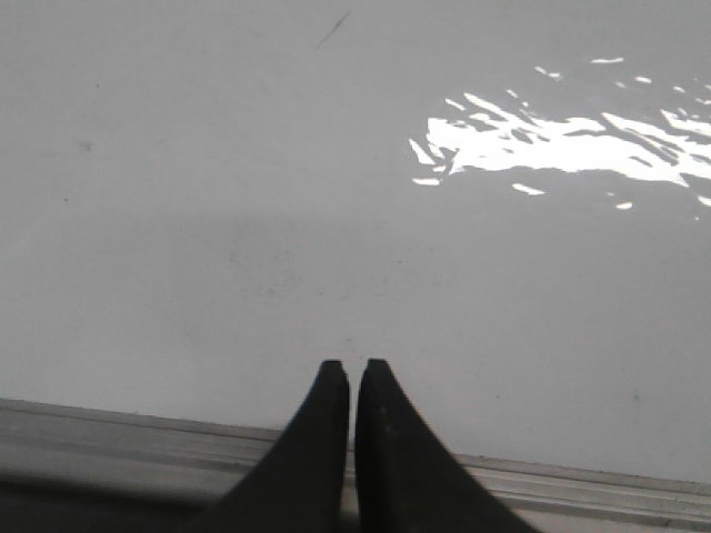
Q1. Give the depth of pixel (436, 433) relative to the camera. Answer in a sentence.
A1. In camera coordinates, pixel (436, 433) has a depth of 6.2 inches.

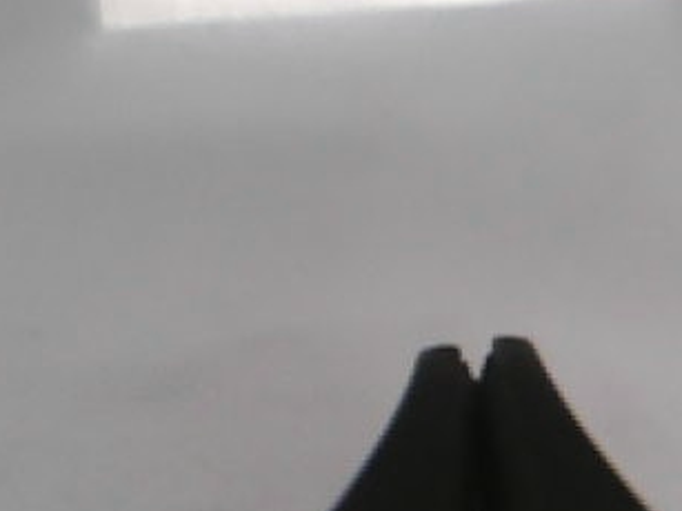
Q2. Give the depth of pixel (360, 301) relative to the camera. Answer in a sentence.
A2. In camera coordinates, pixel (360, 301) has a depth of 6.7 inches.

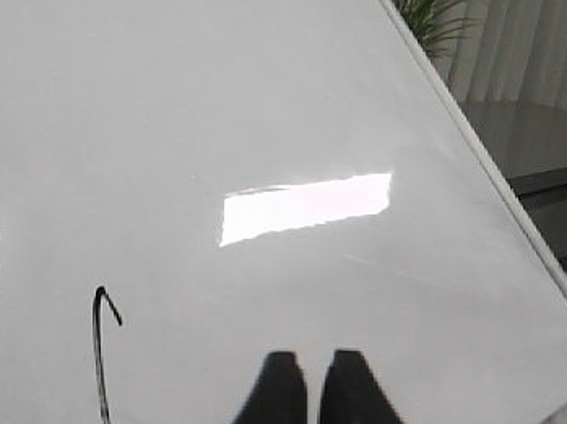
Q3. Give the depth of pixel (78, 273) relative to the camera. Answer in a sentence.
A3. In camera coordinates, pixel (78, 273) has a depth of 14.1 inches.

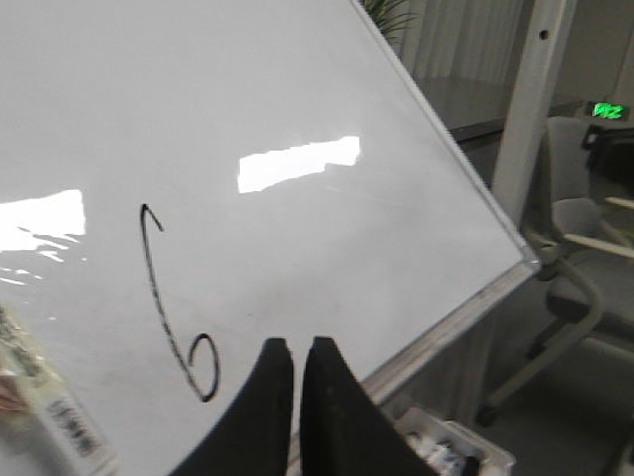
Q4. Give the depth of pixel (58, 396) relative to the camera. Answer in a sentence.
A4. In camera coordinates, pixel (58, 396) has a depth of 9.0 inches.

